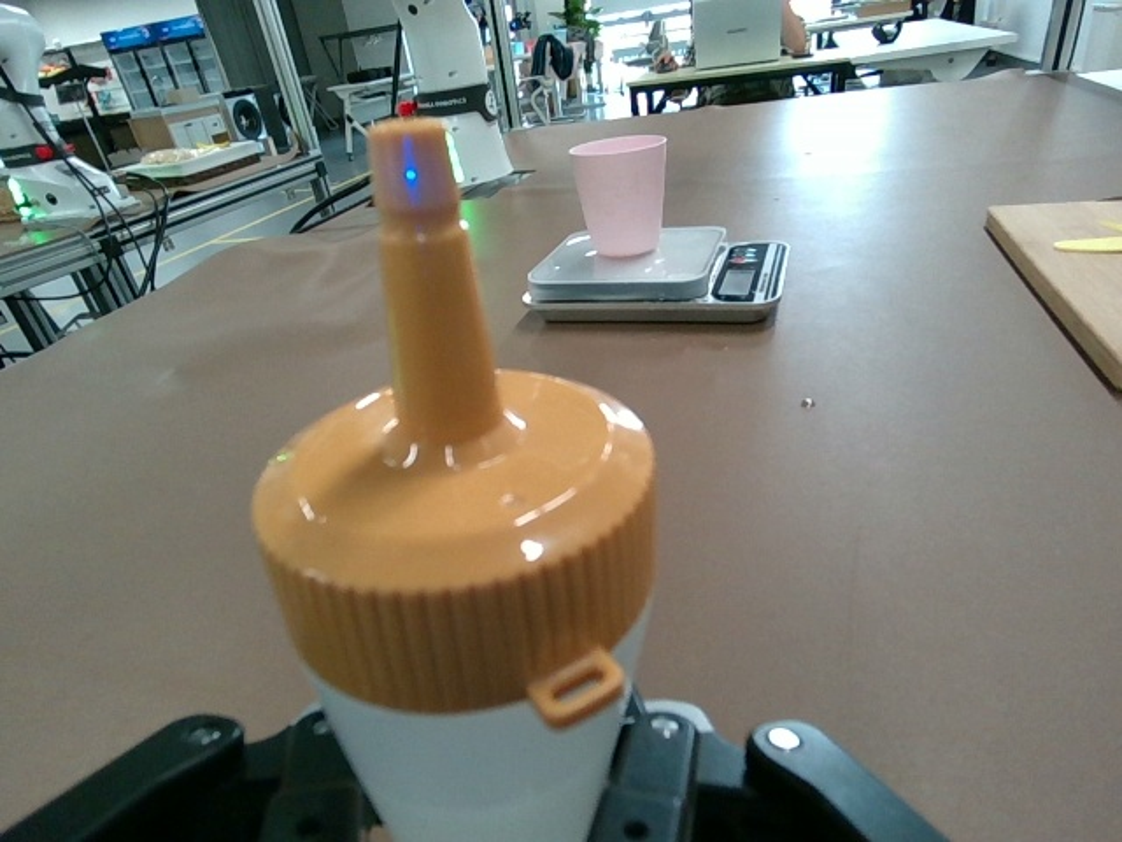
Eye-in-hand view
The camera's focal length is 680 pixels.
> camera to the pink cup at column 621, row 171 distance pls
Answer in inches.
20.0 inches
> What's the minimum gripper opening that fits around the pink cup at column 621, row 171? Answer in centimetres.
6.6 centimetres
